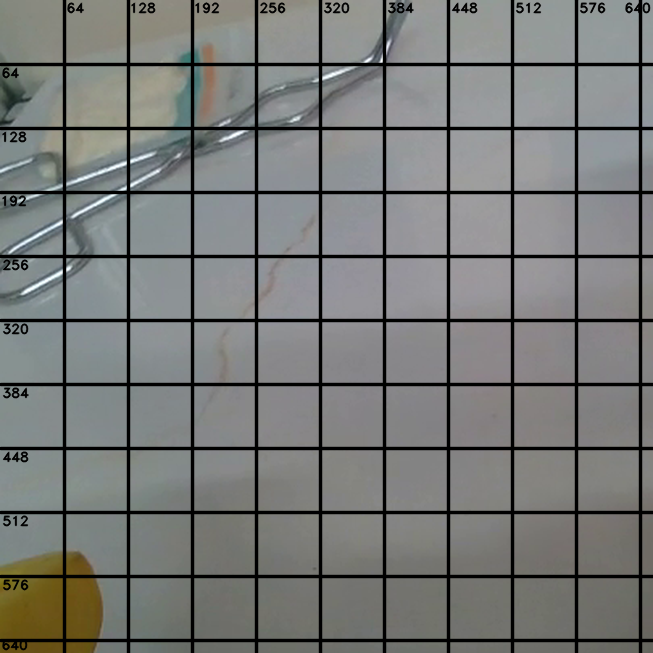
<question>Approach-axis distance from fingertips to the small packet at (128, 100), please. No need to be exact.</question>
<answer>about 290 mm</answer>
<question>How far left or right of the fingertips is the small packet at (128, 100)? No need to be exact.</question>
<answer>left: 150 mm</answer>
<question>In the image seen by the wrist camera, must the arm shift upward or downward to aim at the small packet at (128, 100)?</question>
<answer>up</answer>
